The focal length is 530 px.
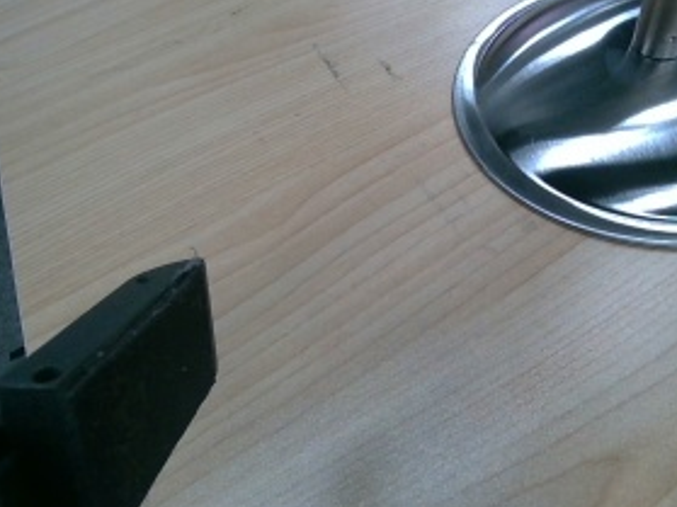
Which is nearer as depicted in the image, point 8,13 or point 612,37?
point 612,37

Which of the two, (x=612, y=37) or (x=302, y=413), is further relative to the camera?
(x=612, y=37)

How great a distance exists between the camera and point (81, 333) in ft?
0.242

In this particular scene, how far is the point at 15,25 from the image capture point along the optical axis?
1.049 ft

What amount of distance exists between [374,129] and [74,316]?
13.0cm

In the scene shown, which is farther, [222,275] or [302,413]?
[222,275]

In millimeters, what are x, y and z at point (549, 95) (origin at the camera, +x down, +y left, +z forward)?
(-60, -80, 190)

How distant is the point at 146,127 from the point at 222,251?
0.085 meters

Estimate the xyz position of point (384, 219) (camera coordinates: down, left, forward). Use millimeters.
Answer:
(-12, -17, 186)

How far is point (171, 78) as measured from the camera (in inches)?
10.22

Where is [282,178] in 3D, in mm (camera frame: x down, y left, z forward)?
(-29, 21, 209)

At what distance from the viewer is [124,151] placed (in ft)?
0.782

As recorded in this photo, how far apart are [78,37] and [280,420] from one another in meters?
0.249

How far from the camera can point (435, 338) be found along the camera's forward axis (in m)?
0.158

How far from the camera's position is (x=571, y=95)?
0.187 metres

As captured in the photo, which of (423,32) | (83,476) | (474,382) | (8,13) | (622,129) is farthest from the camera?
(8,13)

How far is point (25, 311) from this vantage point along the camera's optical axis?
0.664ft

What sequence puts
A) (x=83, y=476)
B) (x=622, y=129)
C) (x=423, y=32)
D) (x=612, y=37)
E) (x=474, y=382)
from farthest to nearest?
(x=423, y=32) → (x=612, y=37) → (x=622, y=129) → (x=474, y=382) → (x=83, y=476)

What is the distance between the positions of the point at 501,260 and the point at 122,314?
12.1 cm

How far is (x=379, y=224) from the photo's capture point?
18.6 centimetres

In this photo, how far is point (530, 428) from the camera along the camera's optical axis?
0.138 metres

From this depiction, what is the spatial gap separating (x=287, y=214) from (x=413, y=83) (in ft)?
0.262

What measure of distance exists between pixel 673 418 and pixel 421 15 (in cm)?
20.0
